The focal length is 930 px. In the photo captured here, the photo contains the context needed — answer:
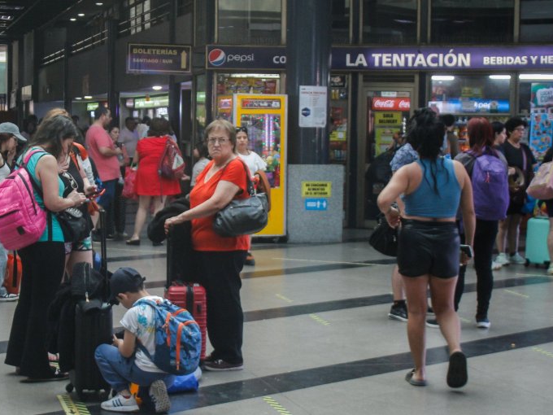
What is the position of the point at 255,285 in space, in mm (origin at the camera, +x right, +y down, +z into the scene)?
(-208, 777, 9264)

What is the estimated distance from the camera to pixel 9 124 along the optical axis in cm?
786

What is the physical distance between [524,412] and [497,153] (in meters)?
3.07

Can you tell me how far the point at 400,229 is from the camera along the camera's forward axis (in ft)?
18.6

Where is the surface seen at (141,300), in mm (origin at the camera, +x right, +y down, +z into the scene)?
(-738, 510, 5055)

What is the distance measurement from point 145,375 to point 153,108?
66.3 ft

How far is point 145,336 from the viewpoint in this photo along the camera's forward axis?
4.98 m

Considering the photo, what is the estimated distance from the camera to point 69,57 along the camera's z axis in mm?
31515

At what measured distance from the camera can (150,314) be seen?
5002mm

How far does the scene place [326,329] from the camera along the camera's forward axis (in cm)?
728

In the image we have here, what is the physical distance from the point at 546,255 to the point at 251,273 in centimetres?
352

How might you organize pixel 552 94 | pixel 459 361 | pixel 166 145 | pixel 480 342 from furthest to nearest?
1. pixel 552 94
2. pixel 166 145
3. pixel 480 342
4. pixel 459 361

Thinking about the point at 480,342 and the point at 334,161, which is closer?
the point at 480,342

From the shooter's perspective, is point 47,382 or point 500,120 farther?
point 500,120

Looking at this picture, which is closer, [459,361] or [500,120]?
[459,361]

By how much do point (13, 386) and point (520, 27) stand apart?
37.2 feet

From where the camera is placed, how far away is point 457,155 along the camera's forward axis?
7935mm

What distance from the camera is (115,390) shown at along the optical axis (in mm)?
5182

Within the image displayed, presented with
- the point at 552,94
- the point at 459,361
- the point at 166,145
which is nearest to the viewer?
the point at 459,361

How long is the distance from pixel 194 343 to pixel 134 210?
13.8m

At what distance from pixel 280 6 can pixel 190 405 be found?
10.1 m

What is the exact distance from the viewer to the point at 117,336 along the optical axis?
5.40 m

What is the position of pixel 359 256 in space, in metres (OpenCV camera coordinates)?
(1.03, 0.61, 11.58)
